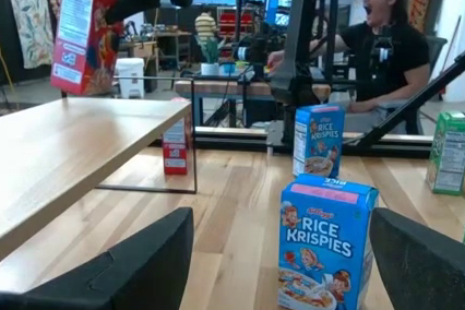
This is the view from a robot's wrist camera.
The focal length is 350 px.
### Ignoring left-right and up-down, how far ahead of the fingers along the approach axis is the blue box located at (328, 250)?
0.153 meters

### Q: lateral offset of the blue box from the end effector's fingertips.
right by 0.050 meters

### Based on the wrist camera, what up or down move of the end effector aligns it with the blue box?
down by 0.112 meters

